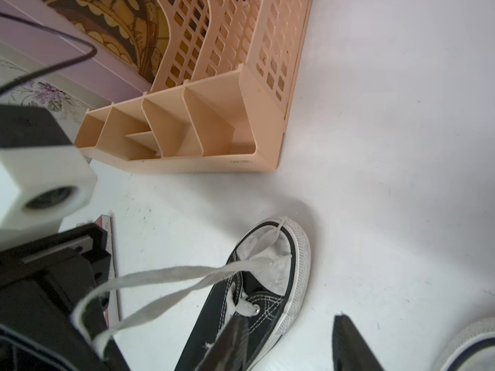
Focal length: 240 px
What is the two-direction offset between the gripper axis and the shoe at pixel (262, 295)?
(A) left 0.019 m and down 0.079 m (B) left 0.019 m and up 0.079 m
(A) left 0.019 m and down 0.079 m
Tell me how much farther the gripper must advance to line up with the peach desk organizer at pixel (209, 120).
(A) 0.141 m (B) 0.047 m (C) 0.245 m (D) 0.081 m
(C) 0.245 m
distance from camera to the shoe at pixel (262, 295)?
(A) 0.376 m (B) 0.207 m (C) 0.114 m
(B) 0.207 m
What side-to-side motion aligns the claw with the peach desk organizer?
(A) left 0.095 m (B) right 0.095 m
(A) left 0.095 m
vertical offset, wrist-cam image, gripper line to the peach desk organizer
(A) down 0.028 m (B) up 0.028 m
(B) up 0.028 m
